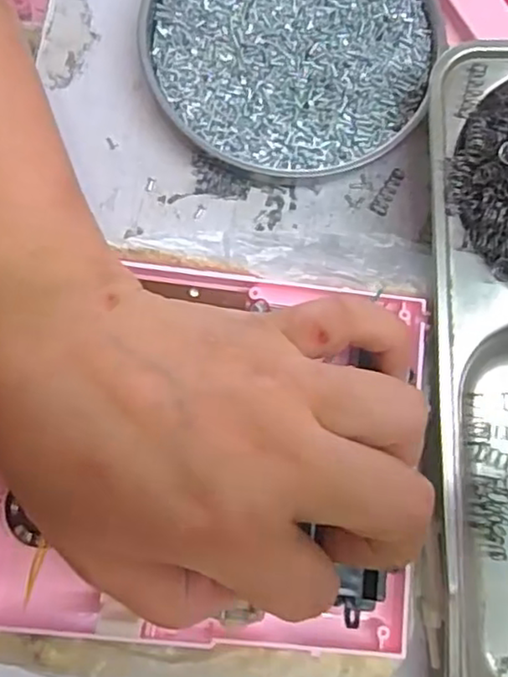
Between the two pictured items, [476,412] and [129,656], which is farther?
[476,412]

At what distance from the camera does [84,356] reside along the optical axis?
0.617ft

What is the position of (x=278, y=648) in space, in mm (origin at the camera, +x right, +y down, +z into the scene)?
(9, 107, 239)

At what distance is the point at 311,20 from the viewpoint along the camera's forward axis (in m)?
0.296

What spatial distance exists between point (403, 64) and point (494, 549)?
21.8 centimetres

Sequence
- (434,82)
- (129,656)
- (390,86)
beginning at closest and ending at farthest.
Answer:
(129,656) < (434,82) < (390,86)

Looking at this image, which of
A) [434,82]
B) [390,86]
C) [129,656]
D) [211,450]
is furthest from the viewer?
[390,86]

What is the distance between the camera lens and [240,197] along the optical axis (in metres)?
0.302

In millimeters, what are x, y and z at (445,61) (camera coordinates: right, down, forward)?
(79, -114, 258)

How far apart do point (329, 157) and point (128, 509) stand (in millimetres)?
178

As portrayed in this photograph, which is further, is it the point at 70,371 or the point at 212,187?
the point at 212,187

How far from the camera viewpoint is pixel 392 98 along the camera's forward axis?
29.2 centimetres

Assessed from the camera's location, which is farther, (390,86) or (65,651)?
(390,86)

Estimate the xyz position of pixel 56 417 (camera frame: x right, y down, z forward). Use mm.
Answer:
(-53, 21, 184)

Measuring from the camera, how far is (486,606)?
28.0cm

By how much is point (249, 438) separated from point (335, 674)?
0.112 metres

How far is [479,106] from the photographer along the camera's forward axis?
0.260 metres

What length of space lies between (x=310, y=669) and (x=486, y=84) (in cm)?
23.4

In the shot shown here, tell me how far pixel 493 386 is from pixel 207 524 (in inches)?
6.22

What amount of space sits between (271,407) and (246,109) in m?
0.166

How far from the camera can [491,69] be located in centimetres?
26.0

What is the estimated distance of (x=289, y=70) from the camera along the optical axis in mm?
299

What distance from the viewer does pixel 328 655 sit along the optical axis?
0.240 meters
